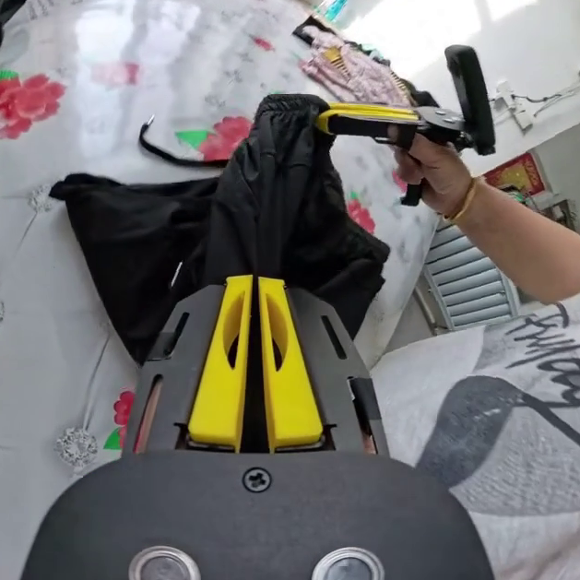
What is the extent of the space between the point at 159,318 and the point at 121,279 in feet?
0.186

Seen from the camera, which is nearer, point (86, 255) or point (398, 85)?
point (86, 255)

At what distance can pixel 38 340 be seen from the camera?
0.186m

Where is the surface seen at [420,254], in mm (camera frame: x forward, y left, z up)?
(772, -420, 107)

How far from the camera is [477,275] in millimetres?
2211

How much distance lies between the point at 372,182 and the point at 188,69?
574 millimetres

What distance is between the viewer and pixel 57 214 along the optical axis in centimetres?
22.3

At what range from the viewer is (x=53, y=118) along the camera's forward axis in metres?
0.226

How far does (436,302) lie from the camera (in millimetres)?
2789

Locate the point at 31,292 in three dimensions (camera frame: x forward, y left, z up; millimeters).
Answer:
(191, 277, -7)

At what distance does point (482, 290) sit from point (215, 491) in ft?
9.618

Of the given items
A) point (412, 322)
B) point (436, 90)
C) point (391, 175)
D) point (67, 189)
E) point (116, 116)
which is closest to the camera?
point (67, 189)

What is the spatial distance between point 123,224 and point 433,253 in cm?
282.7

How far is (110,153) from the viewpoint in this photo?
0.278 m

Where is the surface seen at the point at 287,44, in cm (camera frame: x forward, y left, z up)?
(76.8, -1.9, 99.2)

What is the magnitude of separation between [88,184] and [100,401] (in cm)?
24.7

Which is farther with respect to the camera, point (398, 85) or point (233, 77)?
point (398, 85)

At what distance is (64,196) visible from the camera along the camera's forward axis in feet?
0.695

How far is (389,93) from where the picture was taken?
0.963 m

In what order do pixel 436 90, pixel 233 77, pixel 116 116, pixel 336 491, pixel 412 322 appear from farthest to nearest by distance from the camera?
pixel 412 322 > pixel 436 90 > pixel 233 77 > pixel 116 116 > pixel 336 491

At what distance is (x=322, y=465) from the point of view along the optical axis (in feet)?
0.173

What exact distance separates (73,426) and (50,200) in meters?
0.268

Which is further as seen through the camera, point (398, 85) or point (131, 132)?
point (398, 85)
